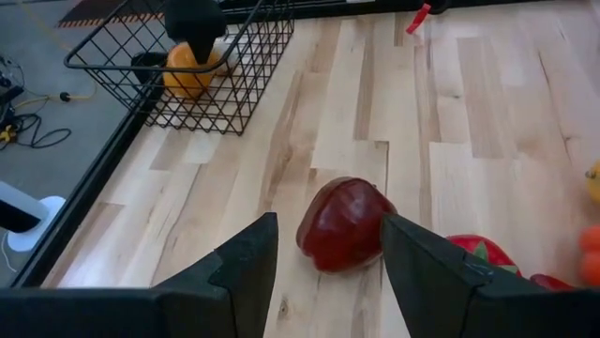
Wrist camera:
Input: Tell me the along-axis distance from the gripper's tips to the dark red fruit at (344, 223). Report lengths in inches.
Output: 4.3
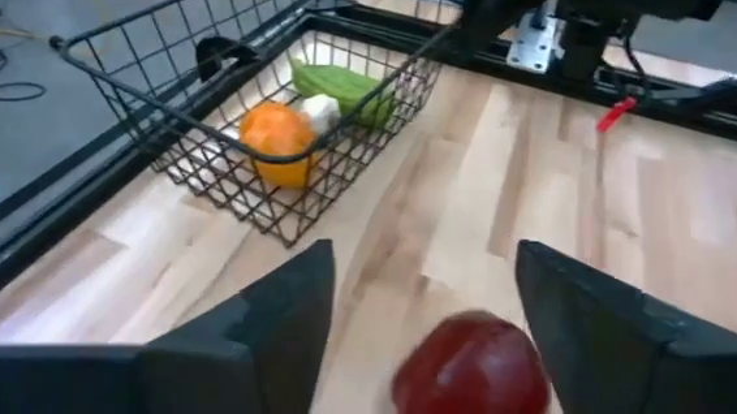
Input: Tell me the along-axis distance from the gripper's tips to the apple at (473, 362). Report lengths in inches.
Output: 3.0
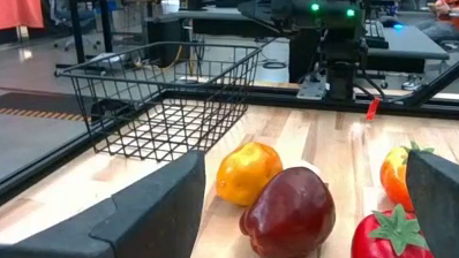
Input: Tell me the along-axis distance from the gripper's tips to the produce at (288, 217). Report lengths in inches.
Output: 6.7
